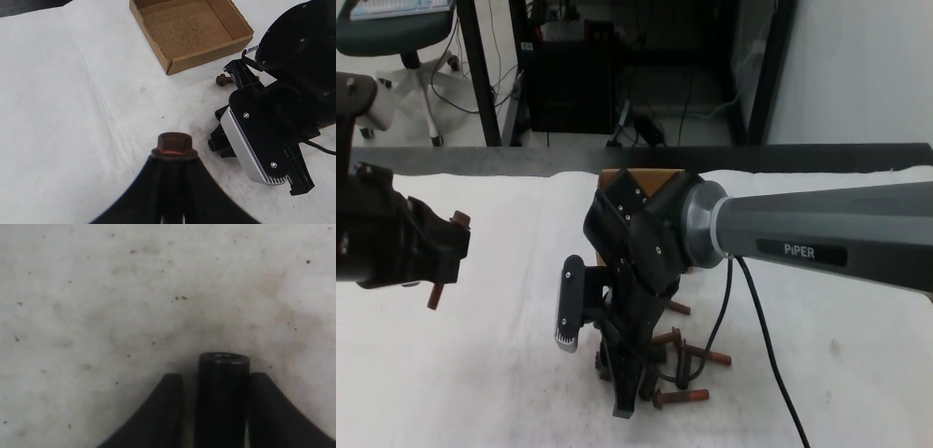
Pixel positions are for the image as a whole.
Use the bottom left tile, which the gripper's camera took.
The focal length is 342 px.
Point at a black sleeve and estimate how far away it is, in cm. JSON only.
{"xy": [222, 405], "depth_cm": 10.9}
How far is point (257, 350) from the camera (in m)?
0.127
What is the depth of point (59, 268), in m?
0.117
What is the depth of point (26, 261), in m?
0.116
